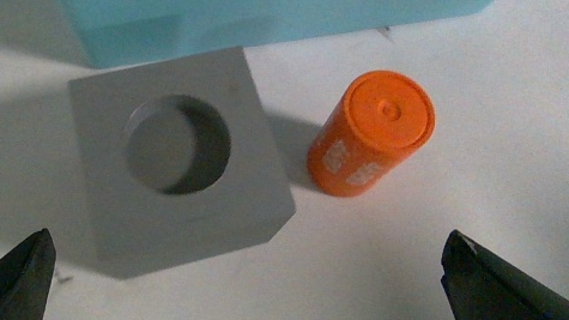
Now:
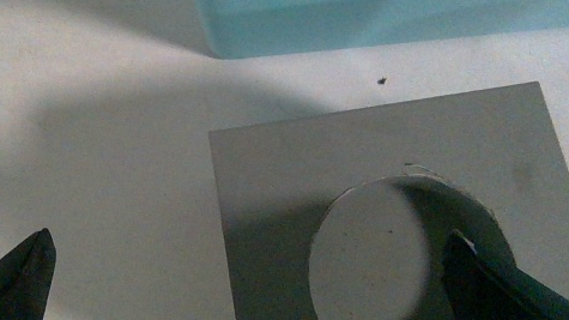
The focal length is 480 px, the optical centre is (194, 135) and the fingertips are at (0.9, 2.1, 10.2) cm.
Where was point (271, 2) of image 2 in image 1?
[111, 21]
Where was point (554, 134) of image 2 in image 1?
[248, 69]
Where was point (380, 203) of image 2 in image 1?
[170, 120]
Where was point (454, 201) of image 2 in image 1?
[203, 110]
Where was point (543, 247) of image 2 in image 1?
[242, 119]
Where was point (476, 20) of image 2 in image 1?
[250, 32]
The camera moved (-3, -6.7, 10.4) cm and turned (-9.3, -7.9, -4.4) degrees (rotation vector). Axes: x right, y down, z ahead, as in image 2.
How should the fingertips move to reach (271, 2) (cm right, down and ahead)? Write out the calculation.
In image 1: (111, 21)
Lens distortion: small
With the camera's turn undone = (111, 21) rotated by (9.3, 7.9, 4.4) degrees = (188, -67)
Disparity in x = 188 - 271 = -83 px
Pixels from centre = 188 - 194 = -6 px
Depth = (focal length * move right - pixels from centre * move ahead) / disparity = (480 * (-3) - (-6) * 10.4) / (-83) = (-1440 - (-62.4)) / (-83) = -1377.6 / (-83) = 16.6 cm
Right of the camera = (x - centre x) * depth / focal length = (271 - 194) * 16.6 / 480 = 2.7 cm
Down from the camera = (y - centre y) * depth / focal length = (2 - 135) * 16.6 / 480 = -4.6 cm
Offset = (right, down, depth) - fingertips = (2.7, -4.6, 16.6) - (0.9, 2.1, 10.2) = (1.8, -6.7, 6.4) cm
Between the fingers? no
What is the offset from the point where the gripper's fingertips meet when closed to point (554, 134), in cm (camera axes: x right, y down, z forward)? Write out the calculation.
In image 1: (248, 69)
Lens distortion: small
With the camera's turn undone = (248, 69) rotated by (9.3, 7.9, 4.4) degrees = (328, -9)
Disparity in x = 328 - 554 = -226 px
Pixels from centre = 328 - 194 = 134 px
Depth = (focal length * move right - pixels from centre * move ahead) / disparity = (480 * (-3) - 134 * 10.4) / (-226) = (-1440 - 1393.6) / (-226) = -2833.6 / (-226) = 12.5 cm
Right of the camera = (x - centre x) * depth / focal length = (554 - 194) * 12.5 / 480 = 9.4 cm
Down from the camera = (y - centre y) * depth / focal length = (134 - 135) * 12.5 / 480 = 0.0 cm
Offset = (right, down, depth) - fingertips = (9.4, 0.0, 12.5) - (0.9, 2.1, 10.2) = (8.5, -2.1, 2.3) cm
Between the fingers? no
